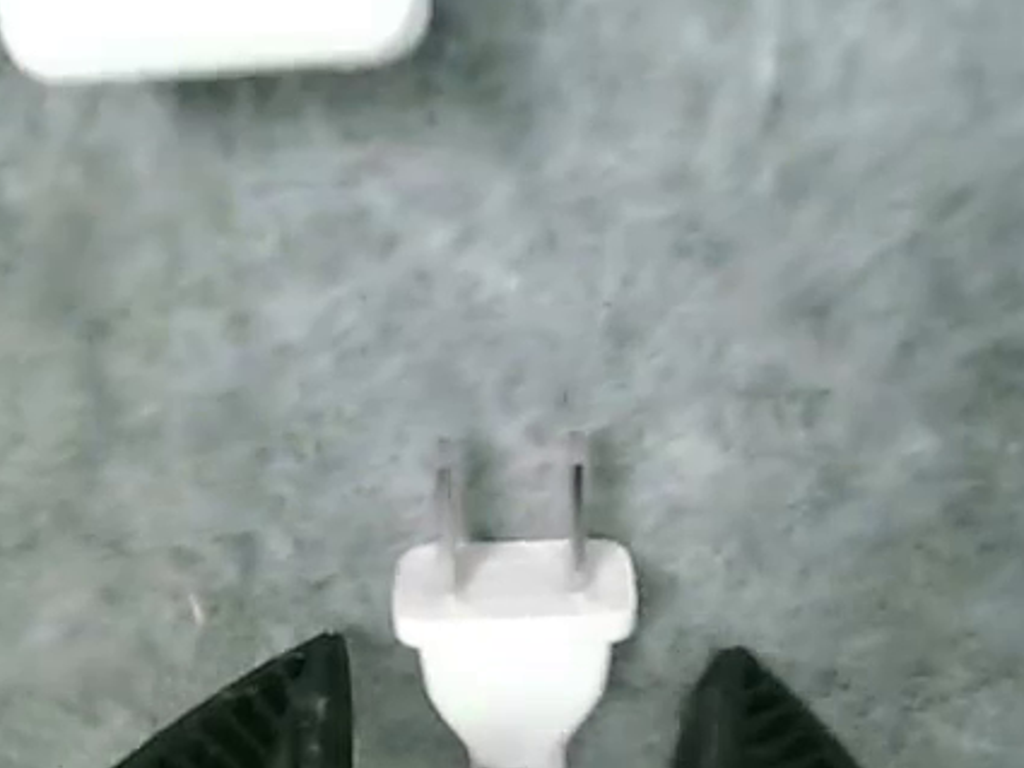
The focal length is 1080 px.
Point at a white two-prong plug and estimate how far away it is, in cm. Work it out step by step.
Location: (514, 624)
Edges: (425, 683), (636, 596)
Size in pixels = √((636 − 425)² + (683 − 596)²) = 228 px
Physical size ≈ 2.4 cm
Depth = focal length × physical size / size in pixels = 1080 × 2.4 / 228 = 11.4 cm
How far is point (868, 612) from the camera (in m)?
0.119
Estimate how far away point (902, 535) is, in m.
0.115
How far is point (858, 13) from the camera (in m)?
0.093
